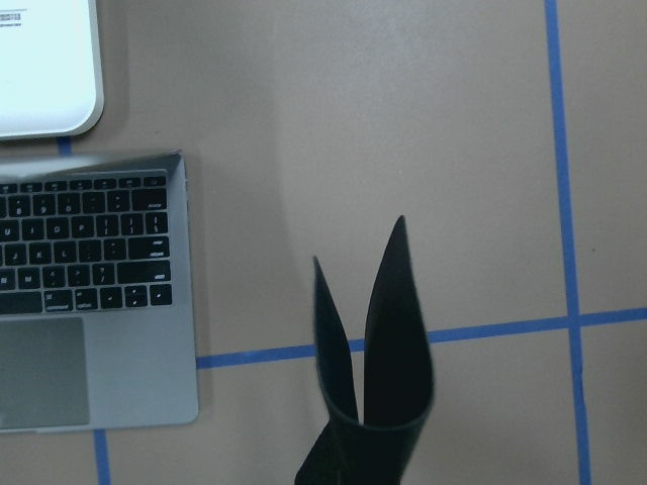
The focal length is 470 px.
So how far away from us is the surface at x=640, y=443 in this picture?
Approximately 0.391 metres

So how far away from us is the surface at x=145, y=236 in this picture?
Approximately 0.369 metres

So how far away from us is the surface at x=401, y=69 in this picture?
Approximately 0.386 metres

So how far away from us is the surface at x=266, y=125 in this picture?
Approximately 0.380 metres

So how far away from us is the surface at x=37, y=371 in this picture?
Approximately 0.364 metres

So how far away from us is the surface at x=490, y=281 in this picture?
Approximately 0.388 metres

